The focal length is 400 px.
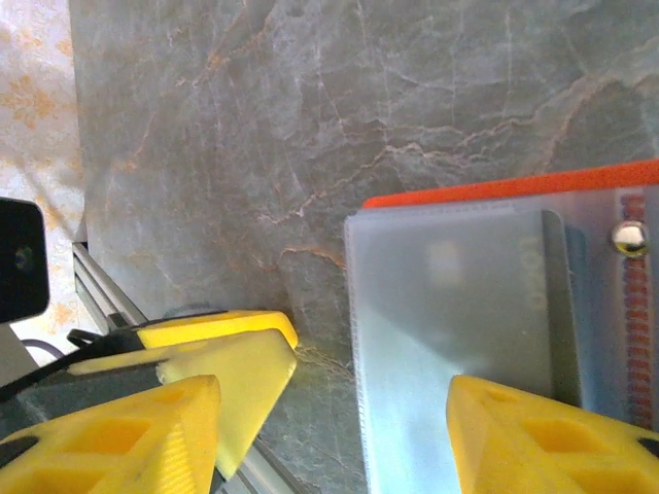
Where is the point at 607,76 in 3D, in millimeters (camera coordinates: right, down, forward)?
(54, -33, 79)

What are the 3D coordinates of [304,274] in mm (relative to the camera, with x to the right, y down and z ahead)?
(-12, 12, 161)

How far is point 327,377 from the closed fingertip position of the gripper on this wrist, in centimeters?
6.6

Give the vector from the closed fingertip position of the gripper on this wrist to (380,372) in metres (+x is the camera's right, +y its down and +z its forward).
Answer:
(0.013, 0.003, 0.025)

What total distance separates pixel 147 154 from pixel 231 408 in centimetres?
22.5

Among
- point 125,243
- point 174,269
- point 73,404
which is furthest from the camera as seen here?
point 125,243

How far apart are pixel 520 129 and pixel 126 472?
10.0cm

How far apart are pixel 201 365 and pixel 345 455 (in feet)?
0.25

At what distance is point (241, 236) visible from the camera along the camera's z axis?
195mm

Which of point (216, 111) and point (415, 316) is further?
point (216, 111)

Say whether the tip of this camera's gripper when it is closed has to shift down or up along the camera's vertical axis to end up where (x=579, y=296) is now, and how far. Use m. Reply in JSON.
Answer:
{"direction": "up", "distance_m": 0.024}

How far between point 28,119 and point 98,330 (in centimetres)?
28.1

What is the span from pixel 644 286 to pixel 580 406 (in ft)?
0.09

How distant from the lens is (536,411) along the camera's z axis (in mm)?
72

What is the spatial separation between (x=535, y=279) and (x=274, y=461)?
168mm

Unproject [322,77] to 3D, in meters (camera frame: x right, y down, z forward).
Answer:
(-0.004, -0.058, 0.140)

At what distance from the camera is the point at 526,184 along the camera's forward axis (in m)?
0.09

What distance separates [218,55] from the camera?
19.2 centimetres

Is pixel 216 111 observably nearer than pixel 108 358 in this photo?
No

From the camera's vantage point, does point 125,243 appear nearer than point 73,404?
No

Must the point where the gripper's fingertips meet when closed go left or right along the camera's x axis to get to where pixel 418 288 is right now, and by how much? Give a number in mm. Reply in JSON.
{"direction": "right", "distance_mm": 22}

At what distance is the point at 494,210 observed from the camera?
0.09 metres

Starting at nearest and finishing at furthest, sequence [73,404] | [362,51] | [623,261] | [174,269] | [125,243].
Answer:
[623,261]
[73,404]
[362,51]
[174,269]
[125,243]

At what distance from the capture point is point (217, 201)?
210mm

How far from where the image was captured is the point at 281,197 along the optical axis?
0.546 ft

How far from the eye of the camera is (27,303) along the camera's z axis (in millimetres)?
146

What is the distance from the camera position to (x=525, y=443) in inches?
2.46
